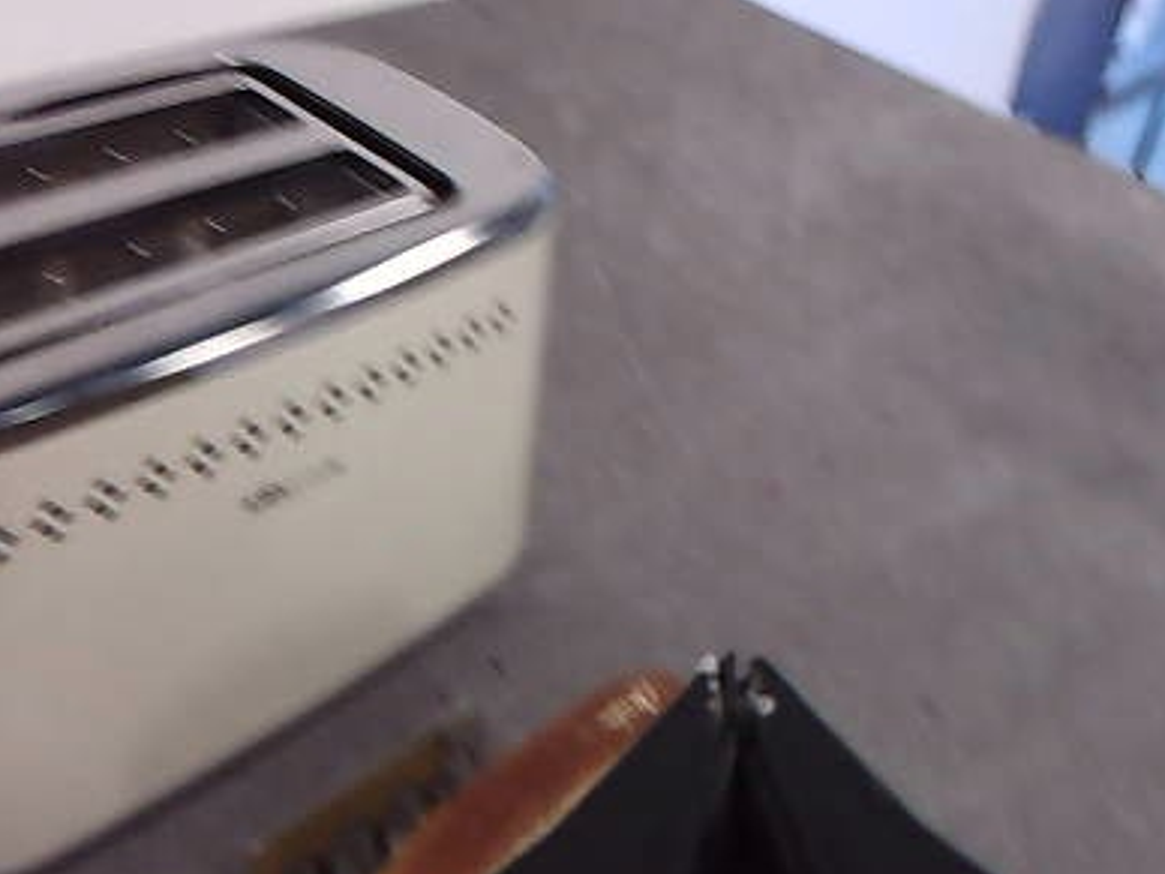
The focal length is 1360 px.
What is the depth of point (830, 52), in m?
1.034
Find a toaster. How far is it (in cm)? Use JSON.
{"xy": [148, 464], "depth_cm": 34.3}
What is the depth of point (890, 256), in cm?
80.0
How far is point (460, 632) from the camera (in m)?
0.514
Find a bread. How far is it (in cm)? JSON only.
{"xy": [508, 806], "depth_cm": 28.9}
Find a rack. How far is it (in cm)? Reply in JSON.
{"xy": [358, 830], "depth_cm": 43.2}
